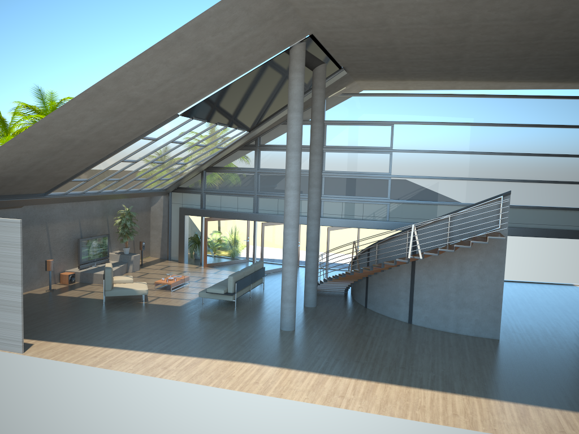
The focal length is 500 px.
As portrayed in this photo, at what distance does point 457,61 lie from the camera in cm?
1401

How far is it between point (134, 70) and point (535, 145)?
13512 mm

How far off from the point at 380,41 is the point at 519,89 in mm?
8320

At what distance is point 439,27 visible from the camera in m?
10.9

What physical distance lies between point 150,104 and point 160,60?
2011 mm

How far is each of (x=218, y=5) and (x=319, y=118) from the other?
235 inches

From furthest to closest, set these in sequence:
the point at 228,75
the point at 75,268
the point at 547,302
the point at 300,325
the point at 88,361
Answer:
the point at 75,268
the point at 547,302
the point at 300,325
the point at 228,75
the point at 88,361

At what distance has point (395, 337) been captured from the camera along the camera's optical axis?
12160mm

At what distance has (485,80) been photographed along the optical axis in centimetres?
1656

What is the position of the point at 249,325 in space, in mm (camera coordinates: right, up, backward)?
(-1005, -2743, -12636)

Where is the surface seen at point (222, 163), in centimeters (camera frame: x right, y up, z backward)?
(-263, 212, -1967)

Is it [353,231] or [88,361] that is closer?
[88,361]

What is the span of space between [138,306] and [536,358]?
10.1 meters

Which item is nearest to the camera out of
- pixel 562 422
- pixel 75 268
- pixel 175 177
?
pixel 562 422

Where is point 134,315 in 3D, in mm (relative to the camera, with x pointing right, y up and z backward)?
(-4085, -2582, -13198)

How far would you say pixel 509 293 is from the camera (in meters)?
17.3

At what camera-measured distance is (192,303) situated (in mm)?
14552

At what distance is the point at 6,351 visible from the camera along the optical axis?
10.4 m

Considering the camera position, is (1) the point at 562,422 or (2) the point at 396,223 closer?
(1) the point at 562,422

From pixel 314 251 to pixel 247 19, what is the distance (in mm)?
6983

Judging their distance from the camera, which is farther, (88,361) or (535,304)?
(535,304)

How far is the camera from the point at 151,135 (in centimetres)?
1321

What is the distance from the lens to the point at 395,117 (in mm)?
17485
